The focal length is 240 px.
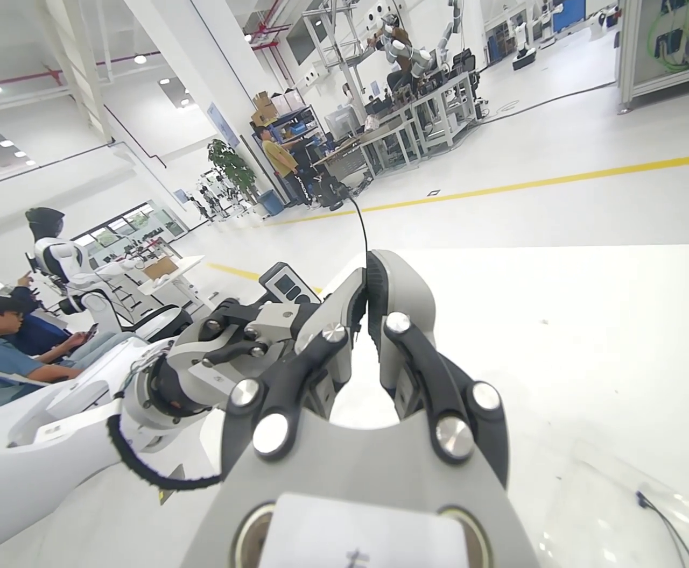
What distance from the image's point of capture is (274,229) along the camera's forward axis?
4.552 m

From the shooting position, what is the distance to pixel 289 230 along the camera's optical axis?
4.064 m

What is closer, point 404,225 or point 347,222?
point 404,225

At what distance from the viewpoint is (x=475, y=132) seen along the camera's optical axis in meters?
3.773

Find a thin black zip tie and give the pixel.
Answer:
(363,225)

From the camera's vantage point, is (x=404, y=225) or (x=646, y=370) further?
(x=404, y=225)

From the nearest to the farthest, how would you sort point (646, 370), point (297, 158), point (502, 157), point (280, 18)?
point (646, 370) → point (502, 157) → point (297, 158) → point (280, 18)

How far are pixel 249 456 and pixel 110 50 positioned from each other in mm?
7820

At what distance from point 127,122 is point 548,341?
8030mm

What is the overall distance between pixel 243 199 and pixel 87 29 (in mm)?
3383

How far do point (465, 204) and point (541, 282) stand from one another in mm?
1962

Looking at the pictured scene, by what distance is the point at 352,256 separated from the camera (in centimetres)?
232.6

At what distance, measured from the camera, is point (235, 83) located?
4.597 m

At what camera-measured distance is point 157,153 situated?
5633 mm

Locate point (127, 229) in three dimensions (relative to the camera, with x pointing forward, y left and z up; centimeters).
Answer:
(523.5, 517.8, 77.6)

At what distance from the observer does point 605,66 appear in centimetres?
325.4

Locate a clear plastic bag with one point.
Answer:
(619, 484)

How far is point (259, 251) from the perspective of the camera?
384.0 centimetres

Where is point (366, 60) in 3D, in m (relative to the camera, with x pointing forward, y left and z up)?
(4.158, -0.027, 3.559)
